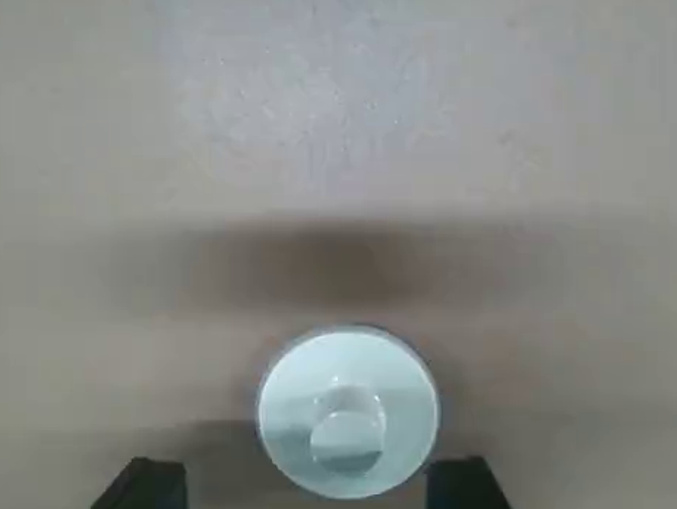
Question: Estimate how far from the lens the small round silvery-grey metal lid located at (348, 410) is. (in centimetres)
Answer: It's about 18.0 cm away.

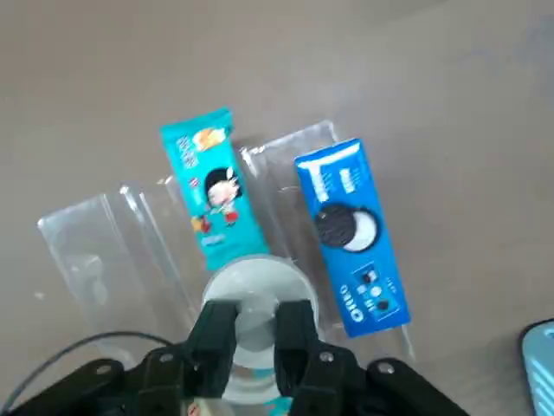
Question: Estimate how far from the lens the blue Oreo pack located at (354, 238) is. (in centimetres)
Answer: It's about 29.8 cm away.

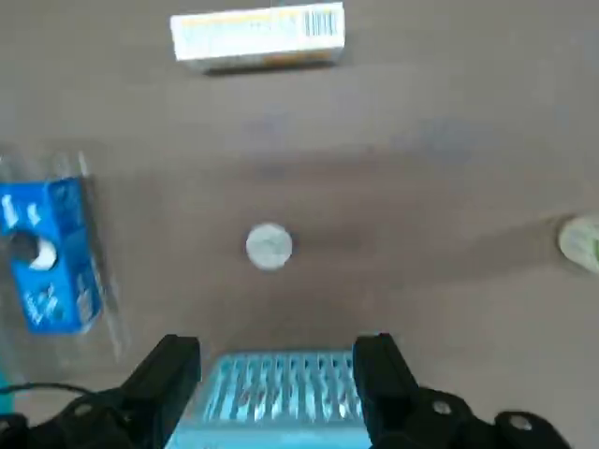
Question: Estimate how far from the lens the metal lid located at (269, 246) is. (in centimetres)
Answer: It's about 47.5 cm away.

